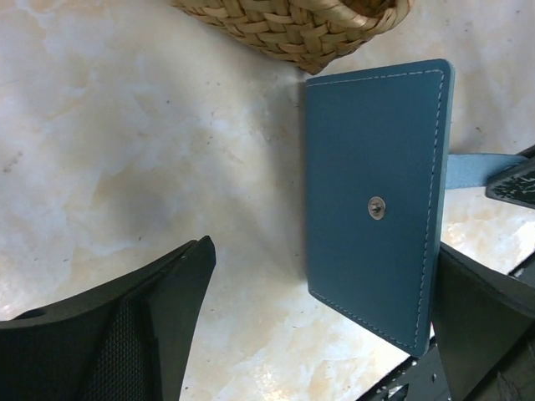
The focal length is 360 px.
how far till the fingertips are even with the blue leather at (376, 116)
[inches] Digits only.
1.0
If the gripper were to line up with the blue leather at (376, 116), would it shift left or right?
right
